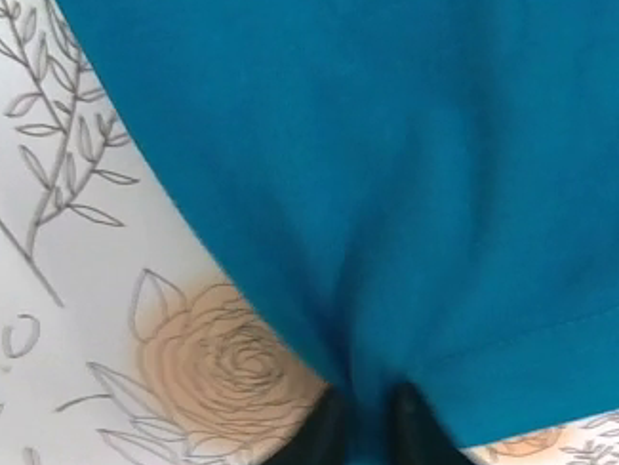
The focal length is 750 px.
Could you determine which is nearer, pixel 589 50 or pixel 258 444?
pixel 589 50

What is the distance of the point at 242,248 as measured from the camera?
132 millimetres

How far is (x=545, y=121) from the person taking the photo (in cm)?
12.1

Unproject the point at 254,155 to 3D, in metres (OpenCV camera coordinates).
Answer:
(-0.009, -0.012, 0.125)

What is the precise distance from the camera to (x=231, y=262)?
0.437ft

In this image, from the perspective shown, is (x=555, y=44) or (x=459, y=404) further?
(x=459, y=404)

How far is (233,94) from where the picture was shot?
0.120m

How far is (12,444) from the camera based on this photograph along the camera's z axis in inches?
6.16

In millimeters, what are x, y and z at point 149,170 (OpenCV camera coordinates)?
(-26, -10, 126)

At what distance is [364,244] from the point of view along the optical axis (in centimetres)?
13.2

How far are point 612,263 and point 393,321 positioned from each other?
4.2 cm

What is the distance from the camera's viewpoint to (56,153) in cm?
12.5

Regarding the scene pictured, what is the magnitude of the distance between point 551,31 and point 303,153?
43 millimetres

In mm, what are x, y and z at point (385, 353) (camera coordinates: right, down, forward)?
(15, 23, 140)

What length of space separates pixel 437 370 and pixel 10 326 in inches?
3.17

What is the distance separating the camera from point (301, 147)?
124 mm

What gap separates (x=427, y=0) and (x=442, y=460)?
0.219 ft

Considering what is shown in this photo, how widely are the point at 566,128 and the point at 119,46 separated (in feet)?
0.234

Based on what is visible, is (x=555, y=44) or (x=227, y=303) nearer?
(x=555, y=44)

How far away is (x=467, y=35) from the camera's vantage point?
0.379 ft
